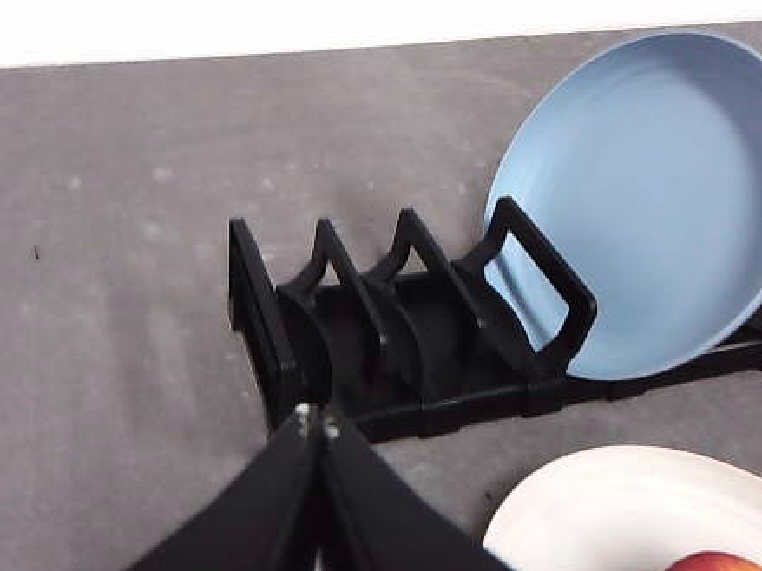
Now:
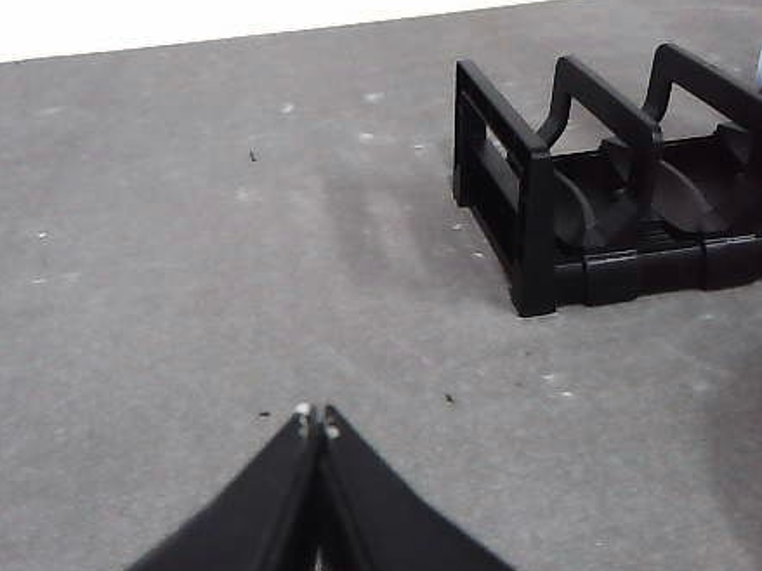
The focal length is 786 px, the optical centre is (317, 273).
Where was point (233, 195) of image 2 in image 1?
[16, 309]
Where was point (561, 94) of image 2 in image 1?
[320, 249]
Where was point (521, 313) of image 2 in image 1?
hidden
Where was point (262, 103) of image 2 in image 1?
[49, 174]
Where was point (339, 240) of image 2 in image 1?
[119, 373]
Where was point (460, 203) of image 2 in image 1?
[234, 328]
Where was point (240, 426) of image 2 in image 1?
out of view
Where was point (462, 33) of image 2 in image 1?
[252, 89]
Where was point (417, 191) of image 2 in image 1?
[196, 309]
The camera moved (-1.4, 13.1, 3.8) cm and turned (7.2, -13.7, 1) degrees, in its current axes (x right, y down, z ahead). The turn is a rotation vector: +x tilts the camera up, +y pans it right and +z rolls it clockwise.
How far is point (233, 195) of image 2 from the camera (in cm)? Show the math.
Match in image 1: (16, 309)
Lens distortion: small
Without the rotation = (16, 309) rotated by (-7.2, 13.7, -1) degrees = (216, 408)
Disparity in y = 408 − 195 = 213 px
Pixels from centre = 408 − 273 = 135 px
Depth = (focal length × move down − pixels from centre × move ahead) ÷ disparity = (786 × 13.1 − 135 × 3.8) ÷ 213 = (10296.6 − 513) ÷ 213 = 9783.6 ÷ 213 = 45.9 cm
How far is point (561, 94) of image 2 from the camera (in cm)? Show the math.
Match in image 1: (320, 249)
Lens distortion: small
Without the rotation = (320, 249) rotated by (-7.2, 13.7, -1) degrees = (513, 348)
Disparity in y = 348 − 94 = 254 px
Pixels from centre = 348 − 273 = 75 px
Depth = (focal length × move down − pixels from centre × move ahead) ÷ disparity = (786 × 13.1 − 75 × 3.8) ÷ 254 = (10296.6 − 285) ÷ 254 = 10011.6 ÷ 254 = 39.4 cm
